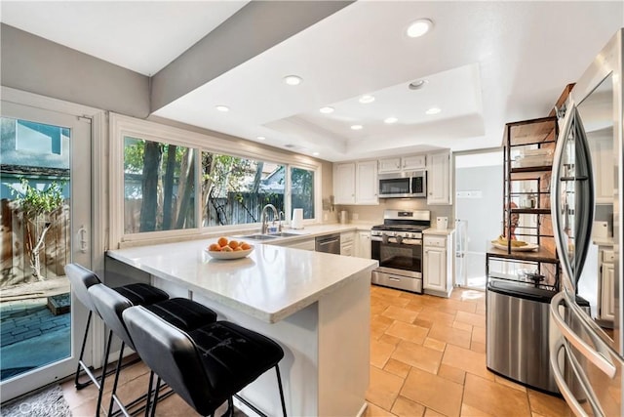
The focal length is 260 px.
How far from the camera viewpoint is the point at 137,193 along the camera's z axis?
7.86 ft

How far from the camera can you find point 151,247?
2.34 metres

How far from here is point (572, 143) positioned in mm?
1123

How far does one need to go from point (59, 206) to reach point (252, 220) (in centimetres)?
197

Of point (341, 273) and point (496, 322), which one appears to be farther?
point (496, 322)

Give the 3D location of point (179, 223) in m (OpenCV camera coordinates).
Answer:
(-1.42, 0.16, 2.75)

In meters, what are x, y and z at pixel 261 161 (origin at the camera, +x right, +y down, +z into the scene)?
(-0.73, -0.68, 3.71)

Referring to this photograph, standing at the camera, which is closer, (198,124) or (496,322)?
(496,322)

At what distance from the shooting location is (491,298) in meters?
1.99

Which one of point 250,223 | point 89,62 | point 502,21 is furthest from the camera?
point 250,223

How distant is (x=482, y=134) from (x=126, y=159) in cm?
387

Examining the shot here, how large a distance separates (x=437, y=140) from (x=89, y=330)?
166 inches

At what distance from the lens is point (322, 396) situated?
1249 millimetres

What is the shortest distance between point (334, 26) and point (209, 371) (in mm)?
1588

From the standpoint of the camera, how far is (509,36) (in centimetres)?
127

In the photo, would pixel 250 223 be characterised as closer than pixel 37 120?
No

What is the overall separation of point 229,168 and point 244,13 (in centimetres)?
199

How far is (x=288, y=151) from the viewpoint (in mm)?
4020

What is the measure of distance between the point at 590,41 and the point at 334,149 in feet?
9.53

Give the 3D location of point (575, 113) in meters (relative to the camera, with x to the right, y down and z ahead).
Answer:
(1.15, -0.41, 1.11)

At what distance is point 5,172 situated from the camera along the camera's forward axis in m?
1.73

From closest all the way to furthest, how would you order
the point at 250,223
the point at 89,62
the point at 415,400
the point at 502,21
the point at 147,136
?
the point at 502,21, the point at 415,400, the point at 89,62, the point at 147,136, the point at 250,223

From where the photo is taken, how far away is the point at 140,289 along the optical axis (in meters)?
1.85
